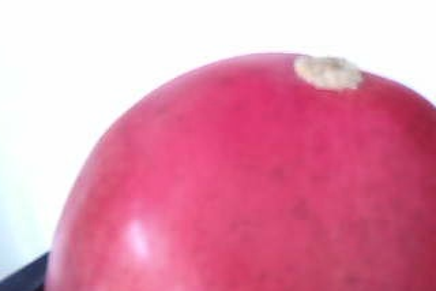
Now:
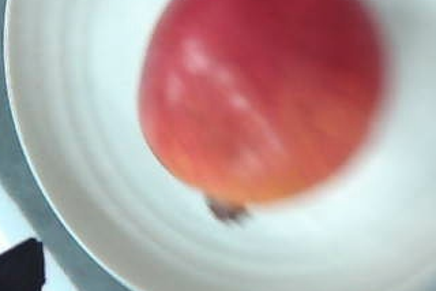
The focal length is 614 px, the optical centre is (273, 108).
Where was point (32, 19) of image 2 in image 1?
out of view
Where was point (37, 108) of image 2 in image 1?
out of view
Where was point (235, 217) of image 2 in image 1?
out of view
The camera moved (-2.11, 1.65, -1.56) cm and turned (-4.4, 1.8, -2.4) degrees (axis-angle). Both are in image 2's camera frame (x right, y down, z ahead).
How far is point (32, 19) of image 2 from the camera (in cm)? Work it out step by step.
Match in image 1: out of view, so can't triangulate
Depth ~ 23.8 cm
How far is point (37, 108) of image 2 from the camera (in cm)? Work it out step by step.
Match in image 1: out of view, so can't triangulate
Depth ~ 24.4 cm
